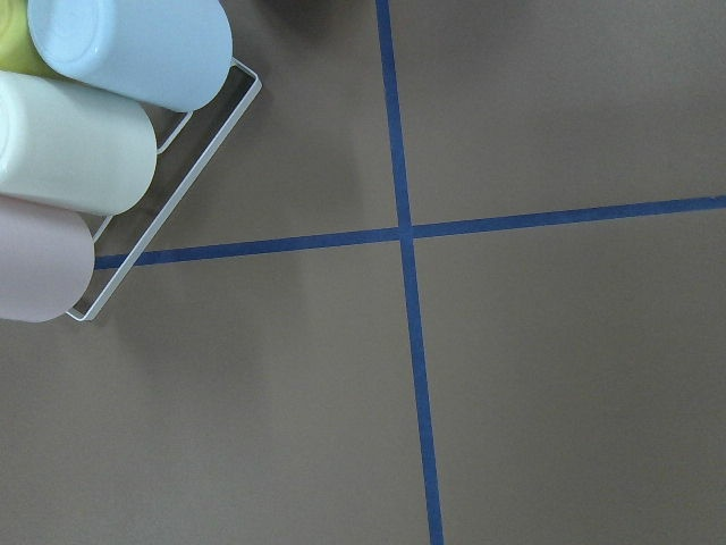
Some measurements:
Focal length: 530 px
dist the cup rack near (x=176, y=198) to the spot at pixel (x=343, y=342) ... 17 cm.
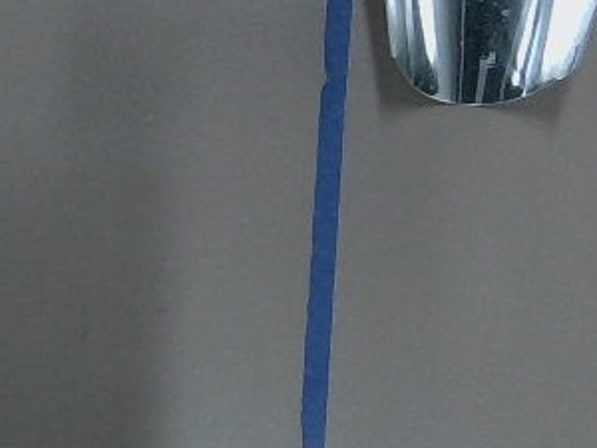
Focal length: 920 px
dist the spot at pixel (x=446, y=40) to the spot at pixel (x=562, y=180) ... 7 cm.
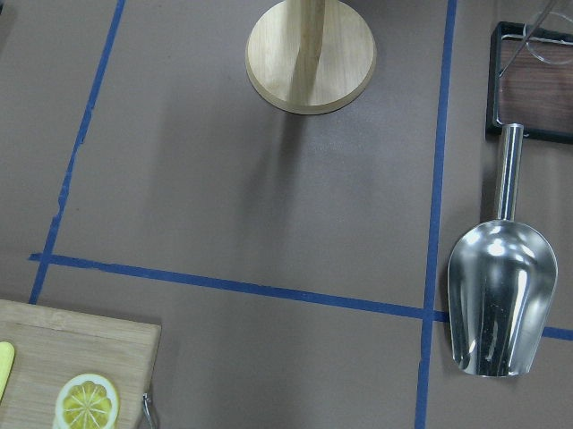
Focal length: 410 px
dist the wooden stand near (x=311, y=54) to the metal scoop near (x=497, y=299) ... 32 cm.
